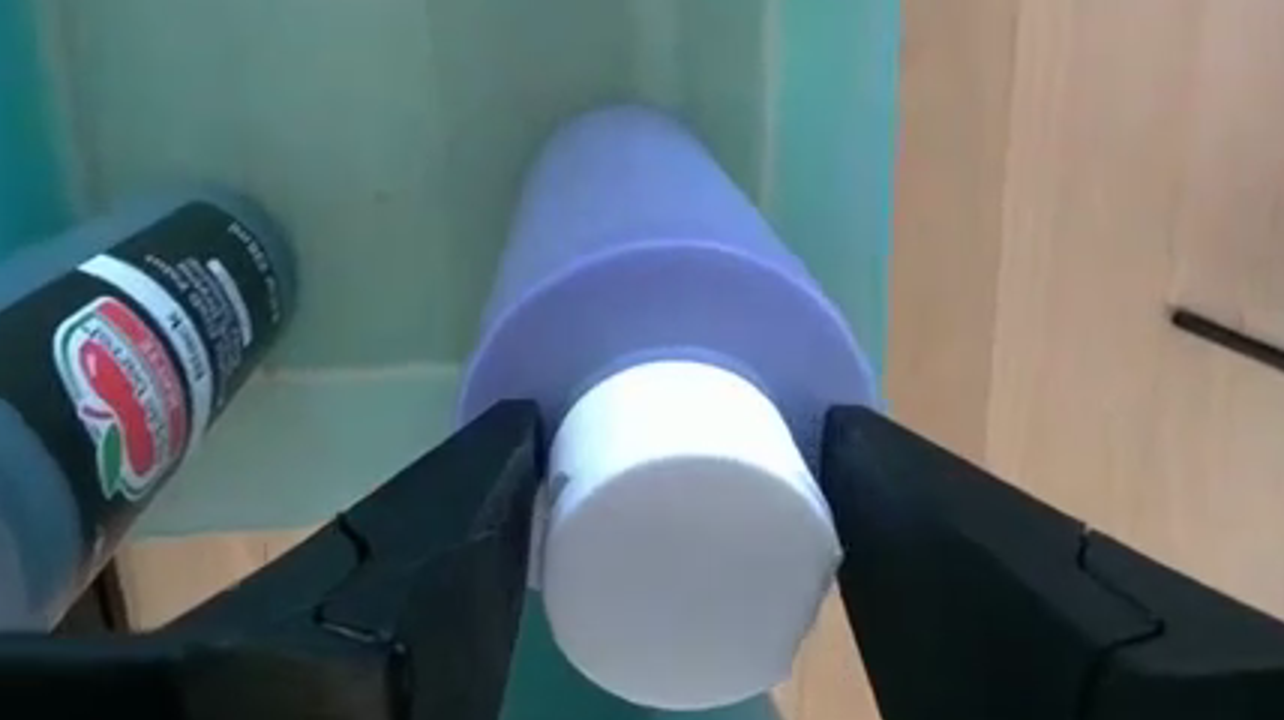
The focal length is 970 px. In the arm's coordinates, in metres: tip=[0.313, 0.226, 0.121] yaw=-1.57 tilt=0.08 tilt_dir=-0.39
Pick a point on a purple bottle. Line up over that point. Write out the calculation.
Purple bottle: at (667, 331)
Going straight down, the gripper lands at: (674, 445)
Error right in the picture ≈ -0.001 m
Error up in the picture ≈ 0.014 m
Picture right, in the arm's axes = (cos(yaw), sin(yaw)) = (cos(-1.57), sin(-1.57)) = (0.001, -1.000)
Picture up, in the arm's axes = (-sin(yaw), cos(yaw)) = (1.000, 0.001)
Move = error right × picture right + error up × picture up = -0.001 × (0.001, -1.000) + 0.014 × (1.000, 0.001) = (0.014, 0.001) m
New position = tip + move = (0.313, 0.226) + (0.014, 0.001) = (0.327, 0.227) m
Distance to move = √(0.014² + 0.001²) = 0.014 m
Lined up before the move (within 0.02 m)? 0.014 < 0.02, so yes
